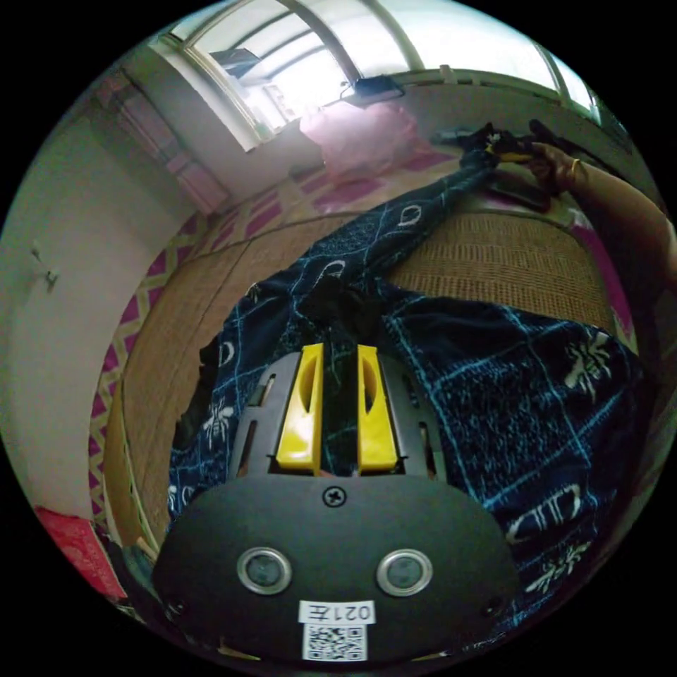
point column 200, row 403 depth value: 321 mm
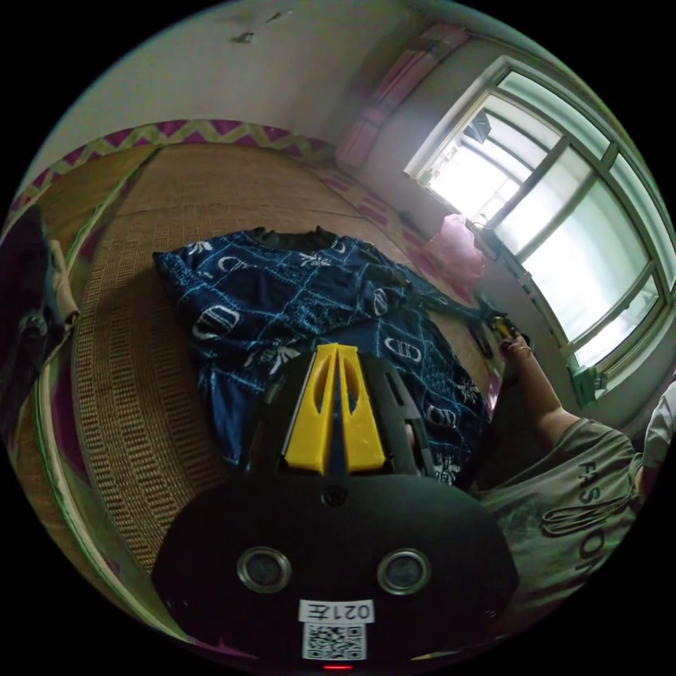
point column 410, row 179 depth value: 1424 mm
